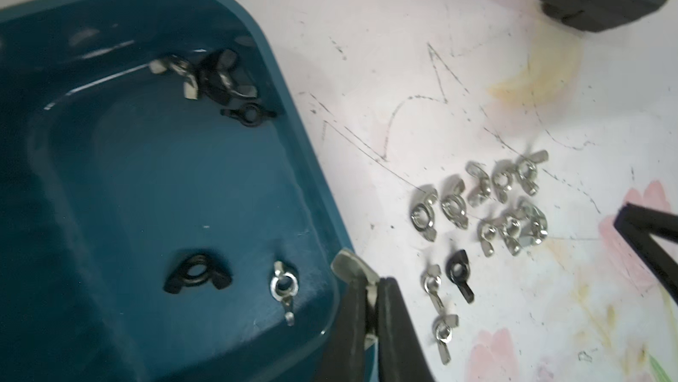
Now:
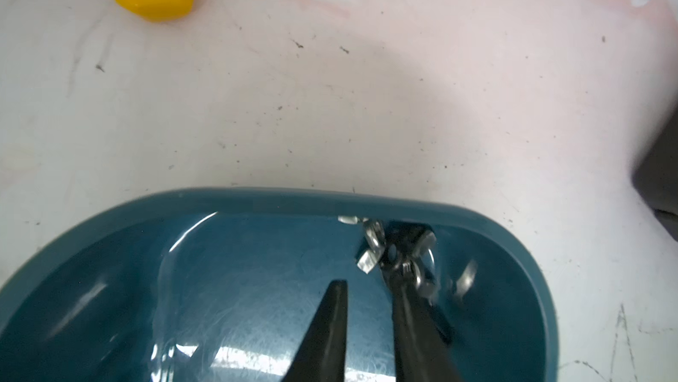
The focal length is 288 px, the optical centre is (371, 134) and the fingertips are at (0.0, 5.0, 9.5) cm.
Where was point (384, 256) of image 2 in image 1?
[201, 82]
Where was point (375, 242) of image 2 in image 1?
[188, 75]
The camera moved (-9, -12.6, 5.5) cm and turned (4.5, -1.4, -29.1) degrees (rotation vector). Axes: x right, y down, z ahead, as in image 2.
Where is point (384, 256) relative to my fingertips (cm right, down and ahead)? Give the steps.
Match in image 1: (201, 82)
Lens distortion: small
Corrected for the turn = (201, 82) rotated by (-4.5, 1.4, 29.1) degrees = (253, 33)
Parallax in y = 33 − 256 = -223 px
Pixels from centre = 33 − 134 = -101 px
Depth = (focal length × move down − pixels from centre × move ahead) / parallax = (288 × (-12.6) − (-101) × 5.5) / (-223) = (-3628.8 − (-555.5)) / (-223) = -3073.3 / (-223) = 13.8 cm
Right of the camera ≈ 0.7 cm
Down from the camera ≈ 5.5 cm
From the fingertips = (right, down, depth) − fingertips = (0.7, 5.5, 13.8) − (0.0, 5.0, 9.5) = (0.7, 0.5, 4.3) cm
If I closed now, would that point be between the fingertips? no
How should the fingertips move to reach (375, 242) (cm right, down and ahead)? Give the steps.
Match in image 1: (188, 75)
Lens distortion: small
Corrected for the turn = (188, 75) rotated by (-4.5, 1.4, 29.1) degrees = (246, 22)
Parallax in y = 22 − 242 = -220 px
Pixels from centre = 22 − 134 = -112 px
Depth = (focal length × move down − pixels from centre × move ahead) / parallax = (288 × (-12.6) − (-112) × 5.5) / (-220) = (-3628.8 − (-616)) / (-220) = -3012.8 / (-220) = 13.7 cm
Right of the camera ≈ 0.2 cm
Down from the camera ≈ 4.8 cm
From the fingertips = (right, down, depth) − fingertips = (0.2, 4.8, 13.7) − (0.0, 5.0, 9.5) = (0.2, -0.2, 4.2) cm
If I closed now, would that point be between the fingertips? no
